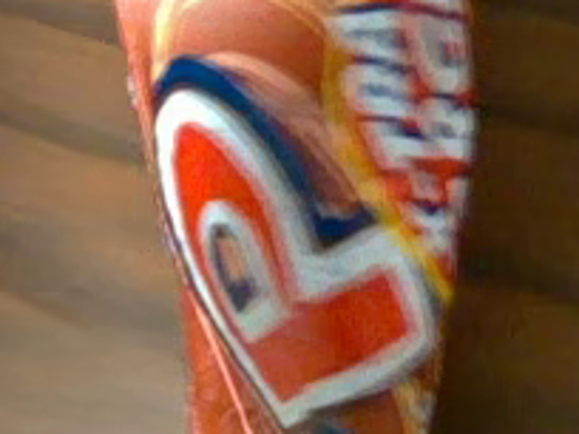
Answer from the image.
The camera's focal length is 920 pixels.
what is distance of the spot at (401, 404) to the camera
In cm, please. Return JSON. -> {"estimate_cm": 8.3}
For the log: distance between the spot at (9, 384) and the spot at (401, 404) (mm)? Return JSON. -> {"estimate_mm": 60}
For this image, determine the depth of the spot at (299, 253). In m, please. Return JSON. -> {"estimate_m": 0.084}
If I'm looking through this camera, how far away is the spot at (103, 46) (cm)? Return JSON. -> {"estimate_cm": 11.2}
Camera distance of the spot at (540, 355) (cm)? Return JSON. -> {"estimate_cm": 9.9}
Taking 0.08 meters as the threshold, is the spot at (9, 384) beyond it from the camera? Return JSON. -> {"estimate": true}
